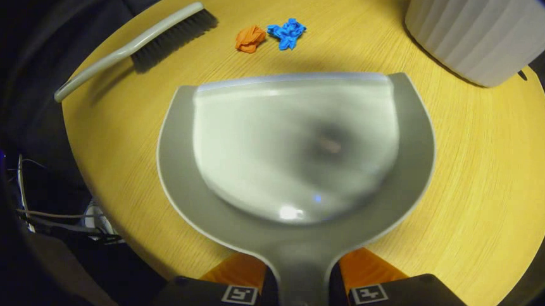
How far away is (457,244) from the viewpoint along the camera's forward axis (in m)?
0.10

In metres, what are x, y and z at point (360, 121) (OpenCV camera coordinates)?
(0.070, -0.029, 0.149)

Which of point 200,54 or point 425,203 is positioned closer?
point 425,203

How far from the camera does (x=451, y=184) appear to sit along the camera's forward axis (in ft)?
0.40

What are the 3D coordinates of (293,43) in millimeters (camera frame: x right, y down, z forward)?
(18, -134, 188)

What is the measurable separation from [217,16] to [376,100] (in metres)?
0.28

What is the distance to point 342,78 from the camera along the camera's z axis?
0.494ft

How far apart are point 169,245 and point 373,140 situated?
0.20 metres

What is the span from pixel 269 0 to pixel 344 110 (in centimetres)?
26.9

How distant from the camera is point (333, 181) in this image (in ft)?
0.47

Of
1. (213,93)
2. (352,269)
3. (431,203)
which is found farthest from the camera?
(213,93)

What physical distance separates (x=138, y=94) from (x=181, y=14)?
0.430ft

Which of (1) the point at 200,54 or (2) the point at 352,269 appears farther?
(1) the point at 200,54

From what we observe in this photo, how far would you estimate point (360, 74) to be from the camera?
14.9 cm

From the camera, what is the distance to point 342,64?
0.17 metres

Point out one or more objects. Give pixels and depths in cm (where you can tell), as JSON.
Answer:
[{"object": "garbage bin", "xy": [478, 30]}, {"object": "round worktop", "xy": [483, 182]}, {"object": "grey dustpan", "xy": [300, 150], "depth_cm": 15.4}, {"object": "orange scrap", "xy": [250, 38], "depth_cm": 18.5}]

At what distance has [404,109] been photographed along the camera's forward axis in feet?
0.44

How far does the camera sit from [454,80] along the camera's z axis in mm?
149
